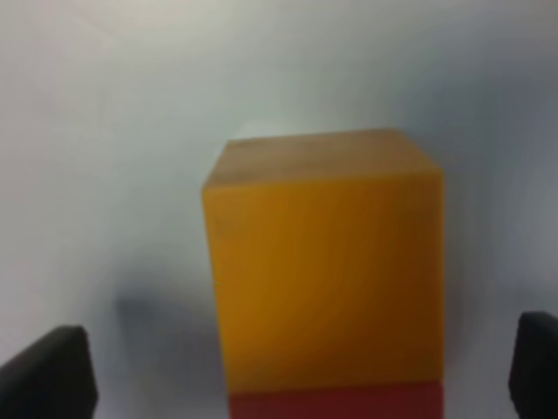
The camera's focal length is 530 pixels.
Q: What lateral and vertical jog brings the TCP onto the line toward the red block at column 405, row 401? No need to be exact.
A: 21 mm to the right / 1 mm down
Q: teleop check: sideways distance from claw to the orange block at column 324, row 222? No need to be exact.
A: 5 mm to the right
Q: What distance separates the red block at column 405, row 401 from the camera? No need to be exact.
A: 105 mm
